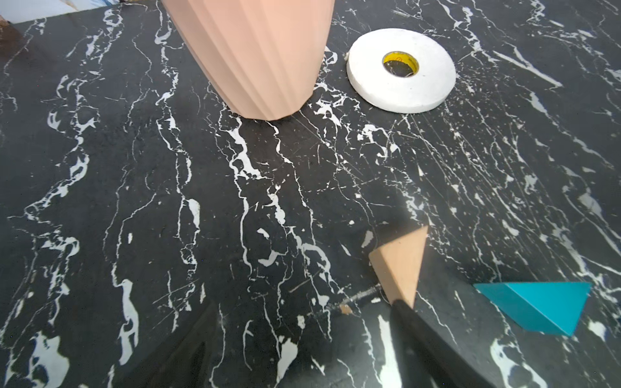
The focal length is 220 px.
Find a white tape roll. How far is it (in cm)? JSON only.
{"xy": [415, 93], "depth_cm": 22.9}
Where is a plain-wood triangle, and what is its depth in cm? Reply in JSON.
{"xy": [397, 257], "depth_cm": 14.4}
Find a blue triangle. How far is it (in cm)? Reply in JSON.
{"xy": [544, 306], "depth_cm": 12.7}
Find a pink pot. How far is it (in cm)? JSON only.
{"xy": [255, 42], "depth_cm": 14.2}
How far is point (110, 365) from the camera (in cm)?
14.6
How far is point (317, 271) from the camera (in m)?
0.169
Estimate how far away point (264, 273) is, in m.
0.169
